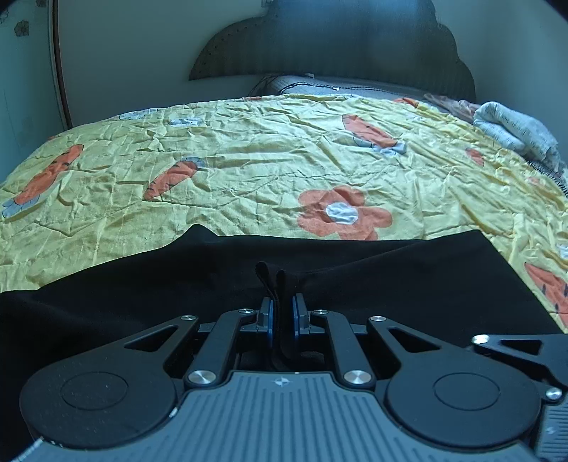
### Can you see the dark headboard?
yes

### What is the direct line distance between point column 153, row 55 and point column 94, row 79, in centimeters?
The distance of point column 153, row 55 from point column 94, row 79 is about 35.0cm.

